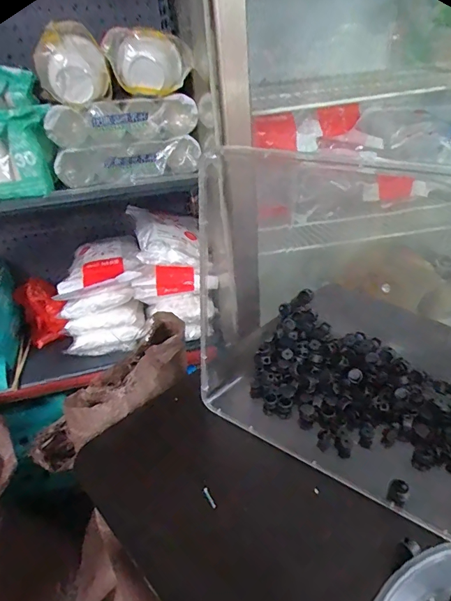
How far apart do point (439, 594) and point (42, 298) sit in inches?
37.90

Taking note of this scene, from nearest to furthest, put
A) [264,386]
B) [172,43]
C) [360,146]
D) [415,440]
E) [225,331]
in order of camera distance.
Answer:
[415,440], [264,386], [172,43], [360,146], [225,331]

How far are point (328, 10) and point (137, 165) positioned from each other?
0.682 meters

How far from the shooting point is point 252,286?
76.6 cm

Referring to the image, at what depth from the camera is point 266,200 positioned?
86.5cm

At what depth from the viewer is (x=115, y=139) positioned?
76.6 centimetres

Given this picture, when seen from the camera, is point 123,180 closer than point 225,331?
Yes

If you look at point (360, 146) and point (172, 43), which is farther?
point (360, 146)

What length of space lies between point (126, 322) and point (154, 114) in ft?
1.501

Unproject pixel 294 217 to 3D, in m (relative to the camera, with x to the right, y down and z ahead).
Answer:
(0.158, -0.192, 0.930)

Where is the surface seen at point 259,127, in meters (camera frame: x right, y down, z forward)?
(0.063, -0.324, 0.757)

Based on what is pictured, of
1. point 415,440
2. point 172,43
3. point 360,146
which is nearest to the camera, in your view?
point 415,440

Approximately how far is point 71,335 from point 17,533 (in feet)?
1.450

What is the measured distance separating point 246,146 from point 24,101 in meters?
0.513

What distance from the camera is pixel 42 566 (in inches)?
35.16

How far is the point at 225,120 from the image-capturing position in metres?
0.594

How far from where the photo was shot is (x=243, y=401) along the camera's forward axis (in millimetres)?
494

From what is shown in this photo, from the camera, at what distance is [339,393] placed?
0.476m

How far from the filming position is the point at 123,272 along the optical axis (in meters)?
0.884

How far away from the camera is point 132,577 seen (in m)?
0.576

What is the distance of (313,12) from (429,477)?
109.1 centimetres

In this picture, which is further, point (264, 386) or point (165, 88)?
point (165, 88)

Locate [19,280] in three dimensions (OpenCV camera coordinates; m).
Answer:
(-0.607, -0.059, 1.190)
